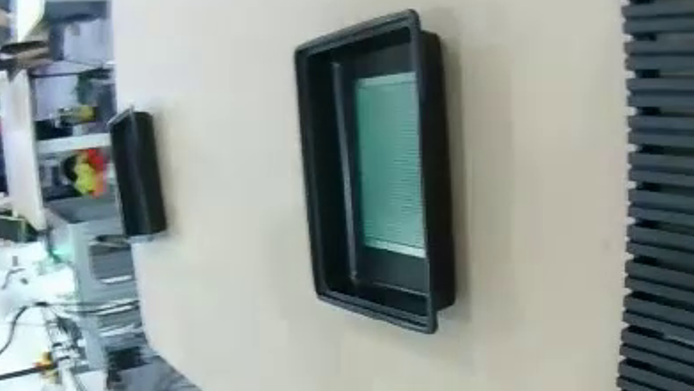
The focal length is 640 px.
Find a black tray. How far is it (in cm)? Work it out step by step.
Location: (370, 80)
Edge pixels: (365, 23), (387, 321)
Apparent size = √((387 - 365)² + (321 - 23)²) = 299 px
True size ≈ 19.3 cm
Depth = focal length · true size / apparent size = 640 · 19.3 / 299 = 41.3 cm
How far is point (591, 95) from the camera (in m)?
0.286
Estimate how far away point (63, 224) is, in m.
2.466
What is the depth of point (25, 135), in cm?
234.0
